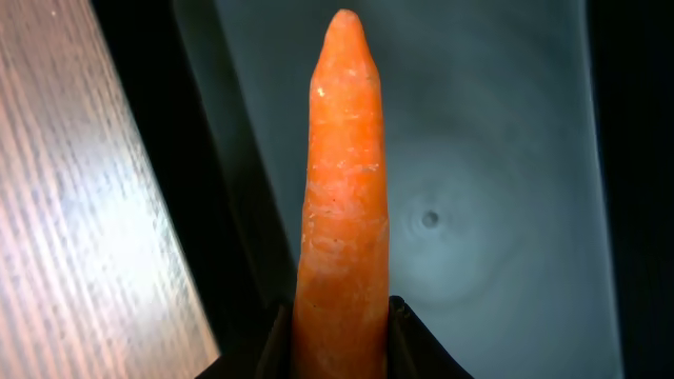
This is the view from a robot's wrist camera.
The camera is separated from the carrot @ 342,190 by 0.082 m.
Measured from the camera, the point at 72,233 is 0.152 m away.
The point at 576,78 is at a depth of 0.150 m.
Between the point at 25,136 and the carrot @ 342,190, the distance is 0.150 m.
